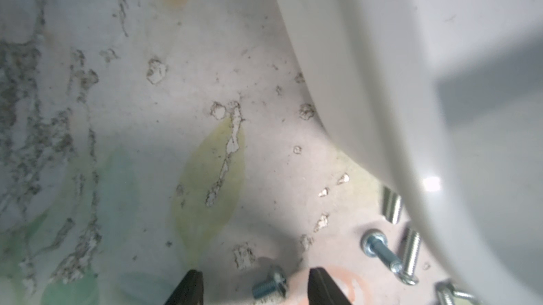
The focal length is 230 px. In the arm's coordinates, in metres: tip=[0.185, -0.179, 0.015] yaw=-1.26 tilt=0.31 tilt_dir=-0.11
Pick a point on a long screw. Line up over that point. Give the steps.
Long screw: at (375, 240)
Spot straight below the gripper: (255, 260)
Error right in the picture ≈ 0.054 m
Error up in the picture ≈ 0.005 m
Picture right, in the arm's axes = (cos(yaw), sin(yaw)) = (cos(-1.26), sin(-1.26)) = (0.306, -0.952)
Picture up, in the arm's axes = (-sin(yaw), cos(yaw)) = (0.952, 0.306)
Move = error right × picture right + error up × picture up = 0.054 × (0.306, -0.952) + 0.005 × (0.952, 0.306) = (0.021, -0.050) m
New position = tip + move = (0.185, -0.179) + (0.021, -0.050) = (0.206, -0.229) m
Length of the move = √(0.021² + (-0.050)²) = 0.054 m
Lined up already (within 0.02 m)? 0.054 ≥ 0.02, so no
